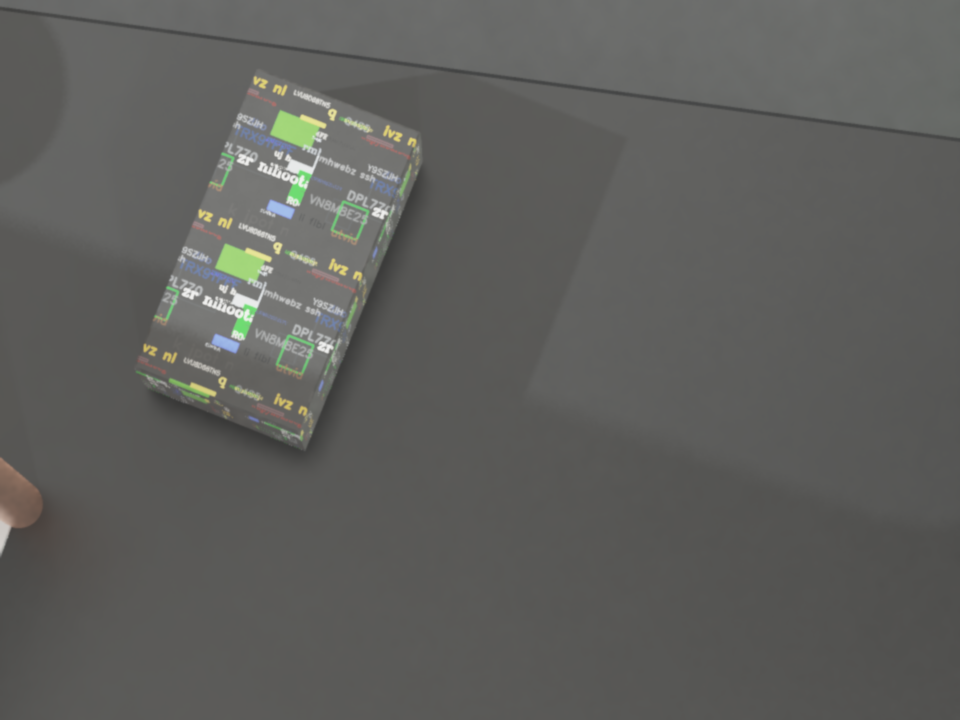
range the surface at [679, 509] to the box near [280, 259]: 20 cm.
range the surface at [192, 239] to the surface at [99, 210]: 8 cm.
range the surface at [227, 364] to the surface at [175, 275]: 4 cm.
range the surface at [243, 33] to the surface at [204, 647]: 73 cm.
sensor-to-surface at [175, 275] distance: 156 cm.
